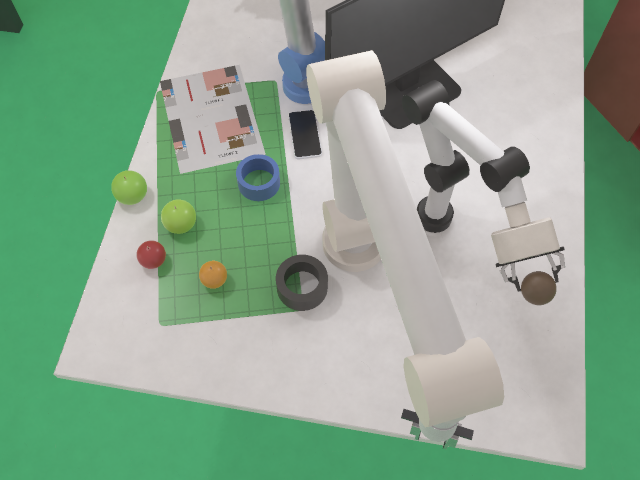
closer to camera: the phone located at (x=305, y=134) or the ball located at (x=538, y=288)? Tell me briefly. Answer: The ball, it seems.
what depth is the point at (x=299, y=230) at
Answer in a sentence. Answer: That's 161 centimetres.
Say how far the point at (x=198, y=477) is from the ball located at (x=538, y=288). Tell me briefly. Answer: Estimated: 139 centimetres.
